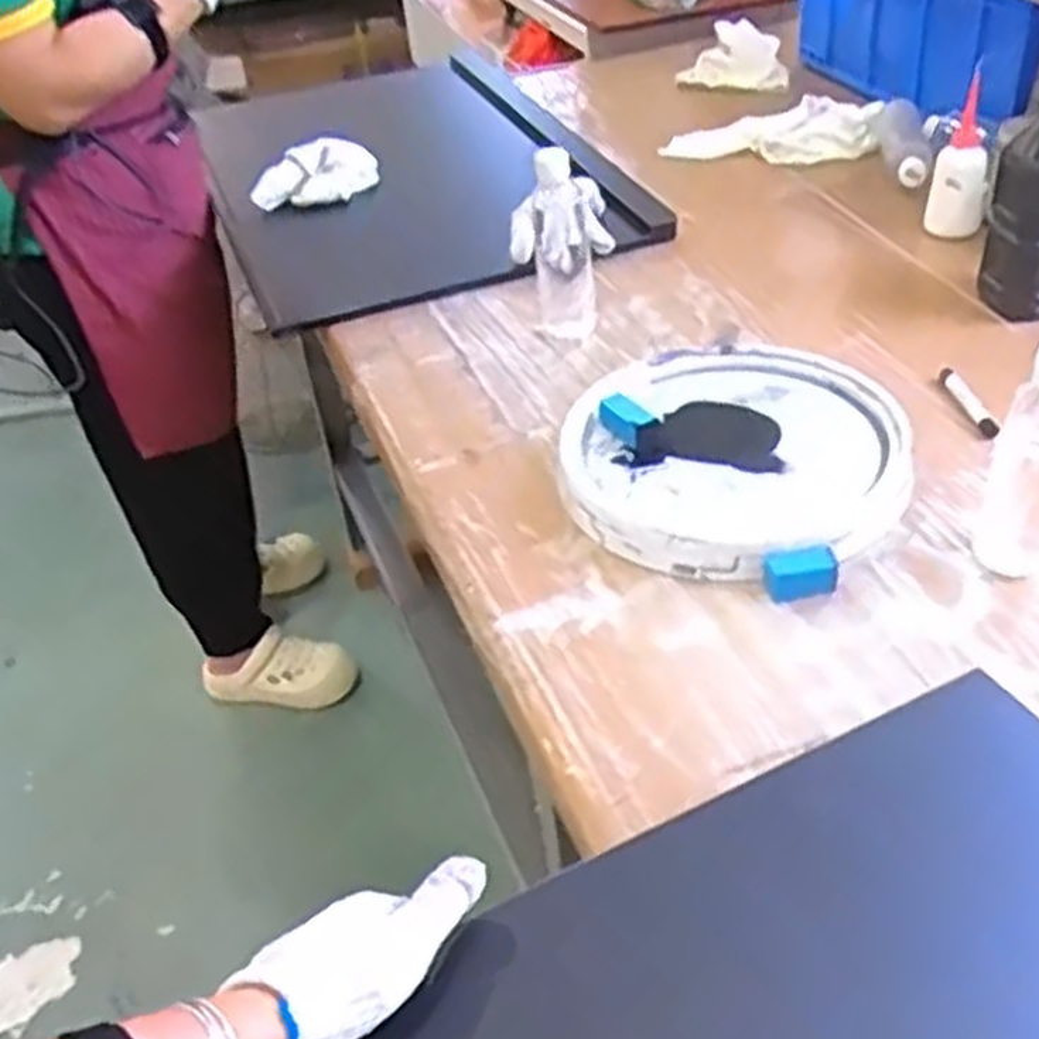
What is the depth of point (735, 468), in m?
0.938
